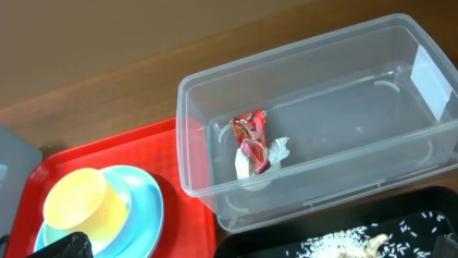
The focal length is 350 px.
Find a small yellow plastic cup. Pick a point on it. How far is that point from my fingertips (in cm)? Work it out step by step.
Where the fingertips would meet: at (260, 250), depth ≈ 9.5 cm
Small yellow plastic cup: at (84, 205), depth ≈ 39.9 cm
Ahead = object depth - fingertip depth = 39.9 - 9.5 = 30.4 cm
Right of the fingertips ≈ -20.1 cm
Down from the fingertips ≈ 6.1 cm
Total distance = sqrt(ahead^2 + right^2 + down^2) = sqrt(30.4^2 + (-20.1)^2 + 6.1^2) = 37.0 cm
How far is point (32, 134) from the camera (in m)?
0.638
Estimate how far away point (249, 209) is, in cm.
42.0
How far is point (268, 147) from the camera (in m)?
0.494
